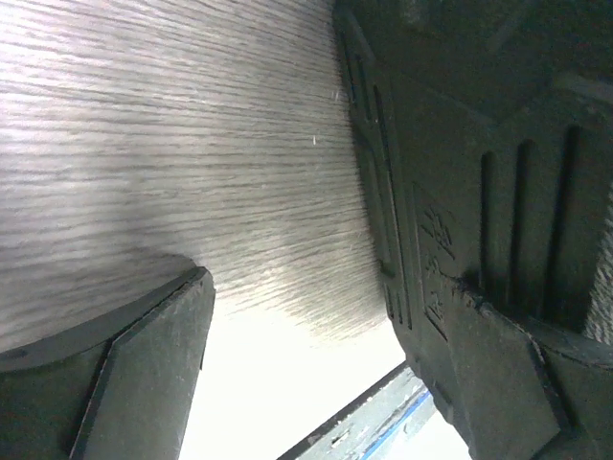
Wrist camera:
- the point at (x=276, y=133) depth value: 6.4 in
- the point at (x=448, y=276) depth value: 5.7 in
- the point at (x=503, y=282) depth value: 4.5 in
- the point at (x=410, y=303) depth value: 7.6 in
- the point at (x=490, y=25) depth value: 3.5 in
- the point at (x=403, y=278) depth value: 7.5 in
